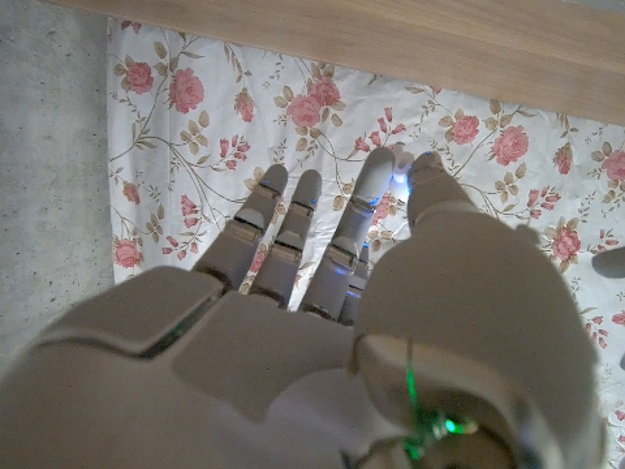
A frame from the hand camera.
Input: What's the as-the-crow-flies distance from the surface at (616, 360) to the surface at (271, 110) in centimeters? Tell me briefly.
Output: Looks like 84.2 cm.
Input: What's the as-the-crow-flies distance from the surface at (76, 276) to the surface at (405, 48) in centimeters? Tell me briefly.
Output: Looks like 76.2 cm.
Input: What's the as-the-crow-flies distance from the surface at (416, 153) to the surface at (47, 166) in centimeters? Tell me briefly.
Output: Looks like 67.3 cm.
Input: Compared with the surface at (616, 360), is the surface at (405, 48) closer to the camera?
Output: Yes.
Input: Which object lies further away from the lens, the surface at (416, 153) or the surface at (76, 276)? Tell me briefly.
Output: The surface at (76, 276) is further away.
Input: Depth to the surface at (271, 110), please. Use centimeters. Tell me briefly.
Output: 53.8 cm or so.
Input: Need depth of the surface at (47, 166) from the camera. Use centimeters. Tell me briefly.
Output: Roughly 57.5 cm from the viewpoint.
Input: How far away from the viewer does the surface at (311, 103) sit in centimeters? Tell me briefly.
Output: Close to 53.0 cm.
